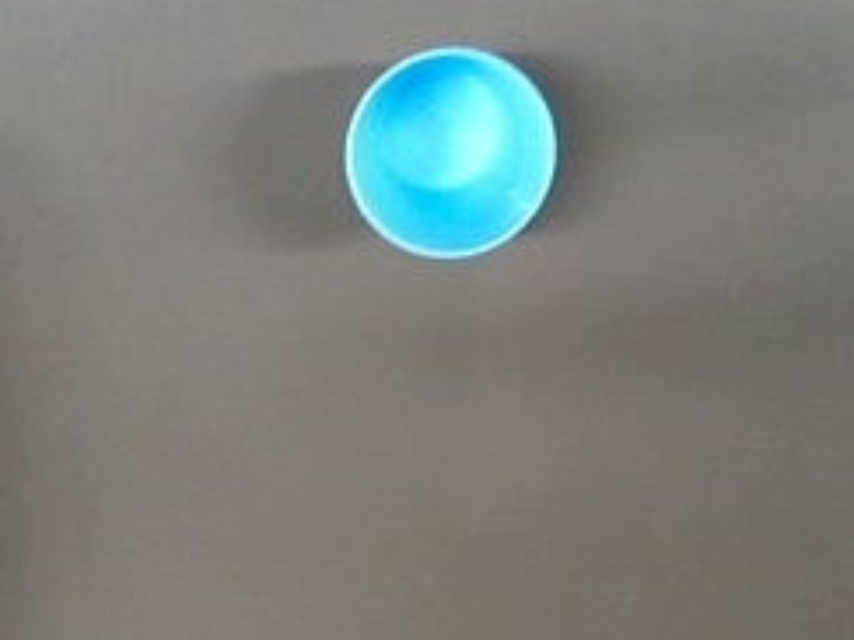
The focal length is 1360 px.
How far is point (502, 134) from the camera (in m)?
0.560
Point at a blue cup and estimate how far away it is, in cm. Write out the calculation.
Location: (453, 138)
Opposite edges: (451, 50), (451, 257)
Size in the image = 257 − 50 = 207 px
True size ≈ 8.5 cm
Distance = focal length × true size ÷ size in the image = 1360 × 8.5 ÷ 207 = 55.8 cm
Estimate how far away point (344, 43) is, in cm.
57.0
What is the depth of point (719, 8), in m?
0.561
